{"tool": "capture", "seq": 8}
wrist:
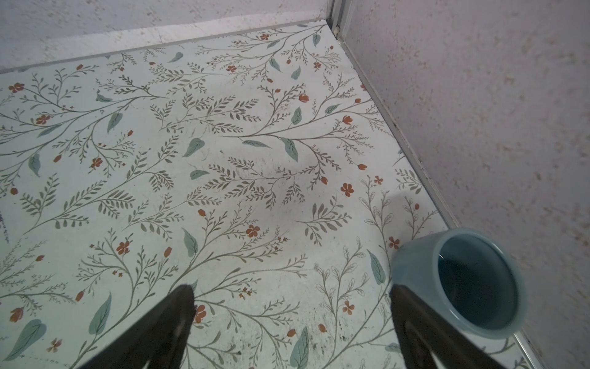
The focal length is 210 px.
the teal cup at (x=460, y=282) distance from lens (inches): 8.6
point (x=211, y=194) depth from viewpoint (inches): 10.0
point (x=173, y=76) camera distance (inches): 12.8
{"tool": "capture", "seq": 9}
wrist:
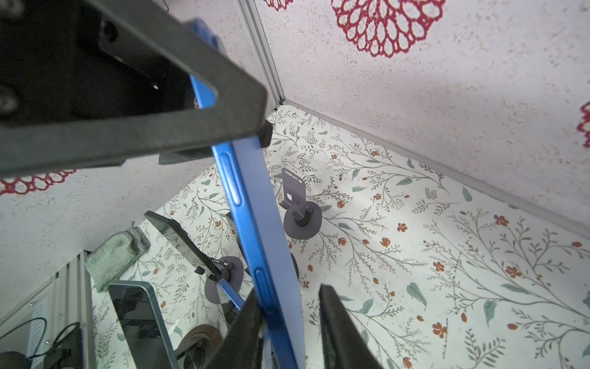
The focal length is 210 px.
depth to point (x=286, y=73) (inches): 25.4
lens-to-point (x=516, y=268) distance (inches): 11.7
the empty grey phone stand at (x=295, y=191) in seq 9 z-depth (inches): 14.6
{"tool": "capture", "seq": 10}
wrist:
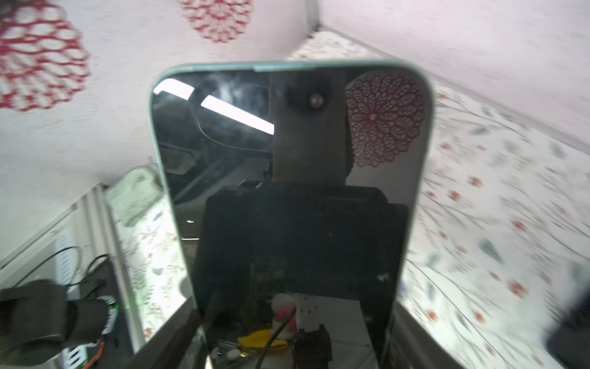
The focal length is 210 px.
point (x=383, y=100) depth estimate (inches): 2.2
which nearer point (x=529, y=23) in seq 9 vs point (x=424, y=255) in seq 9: point (x=529, y=23) in seq 9
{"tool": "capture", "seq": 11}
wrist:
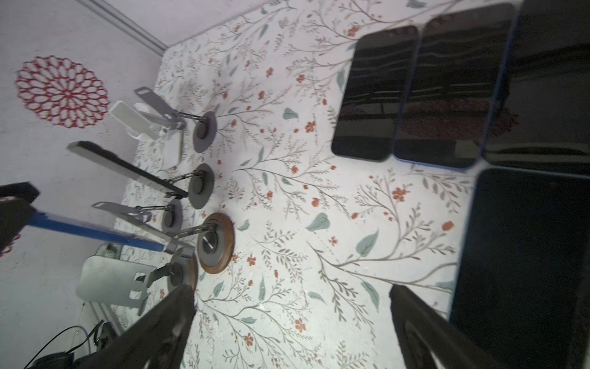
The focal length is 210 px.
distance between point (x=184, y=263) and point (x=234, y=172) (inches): 7.3
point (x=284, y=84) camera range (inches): 13.4
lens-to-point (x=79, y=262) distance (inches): 24.9
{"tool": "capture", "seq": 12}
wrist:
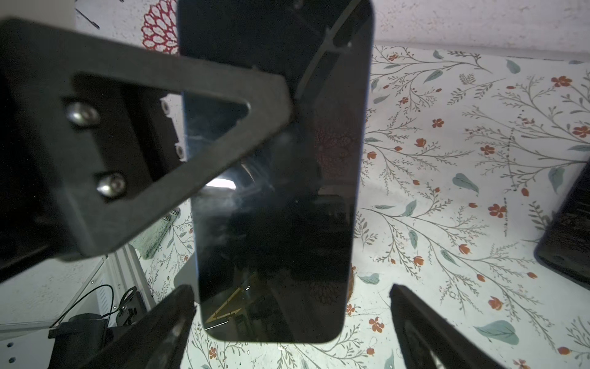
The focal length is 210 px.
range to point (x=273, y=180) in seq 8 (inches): 10.5
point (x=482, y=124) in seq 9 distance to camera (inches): 13.8
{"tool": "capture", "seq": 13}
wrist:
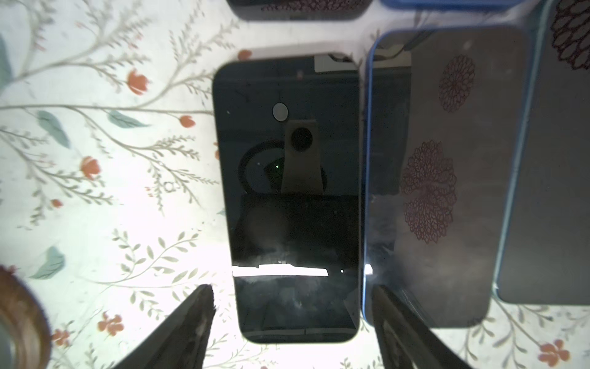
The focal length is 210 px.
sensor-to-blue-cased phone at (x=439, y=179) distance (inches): 4.2
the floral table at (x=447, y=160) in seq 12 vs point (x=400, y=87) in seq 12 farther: point (x=400, y=87) in seq 12
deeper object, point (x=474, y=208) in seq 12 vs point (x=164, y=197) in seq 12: point (x=474, y=208) in seq 12
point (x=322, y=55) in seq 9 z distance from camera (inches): 19.6
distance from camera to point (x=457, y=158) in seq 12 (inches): 11.9
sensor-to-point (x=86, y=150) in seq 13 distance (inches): 4.6
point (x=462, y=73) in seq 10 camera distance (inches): 16.6
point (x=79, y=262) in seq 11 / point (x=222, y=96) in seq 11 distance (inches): 26.6
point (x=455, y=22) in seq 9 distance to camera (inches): 11.4
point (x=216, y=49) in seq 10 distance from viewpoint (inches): 20.4
